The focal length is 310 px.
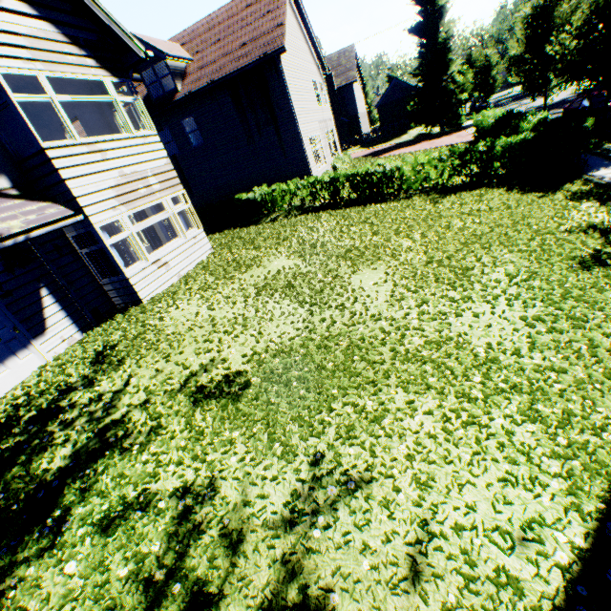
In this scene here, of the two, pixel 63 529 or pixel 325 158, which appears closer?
pixel 63 529

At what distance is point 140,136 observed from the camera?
9.88 metres

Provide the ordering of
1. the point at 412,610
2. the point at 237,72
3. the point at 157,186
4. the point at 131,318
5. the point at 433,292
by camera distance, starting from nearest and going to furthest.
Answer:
the point at 412,610
the point at 433,292
the point at 131,318
the point at 157,186
the point at 237,72

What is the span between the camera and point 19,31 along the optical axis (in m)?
7.07

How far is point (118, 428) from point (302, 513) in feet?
11.5

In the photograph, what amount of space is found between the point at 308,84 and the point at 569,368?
2240 centimetres

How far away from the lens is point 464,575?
2590 millimetres

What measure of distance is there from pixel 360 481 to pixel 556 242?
7.65 meters

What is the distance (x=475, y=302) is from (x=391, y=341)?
6.84 ft

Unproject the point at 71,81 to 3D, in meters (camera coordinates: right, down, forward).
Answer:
(-8.21, -7.84, 10.70)

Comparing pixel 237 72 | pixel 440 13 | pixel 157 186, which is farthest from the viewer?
pixel 440 13

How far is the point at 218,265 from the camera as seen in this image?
1092cm

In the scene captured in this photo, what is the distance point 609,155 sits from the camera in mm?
11961

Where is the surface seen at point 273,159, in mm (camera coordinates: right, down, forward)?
(-1943, -8846, 18562)

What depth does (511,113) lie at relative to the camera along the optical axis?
18234 mm

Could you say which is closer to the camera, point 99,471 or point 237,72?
point 99,471

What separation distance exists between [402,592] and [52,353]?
9.08m

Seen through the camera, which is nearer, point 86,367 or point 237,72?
point 86,367

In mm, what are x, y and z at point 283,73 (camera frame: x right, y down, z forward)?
(-1180, -12223, 16062)

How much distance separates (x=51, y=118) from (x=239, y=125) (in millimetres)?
9300

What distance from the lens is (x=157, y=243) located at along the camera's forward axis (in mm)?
13273

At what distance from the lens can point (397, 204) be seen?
503 inches

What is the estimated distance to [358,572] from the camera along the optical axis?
2709mm
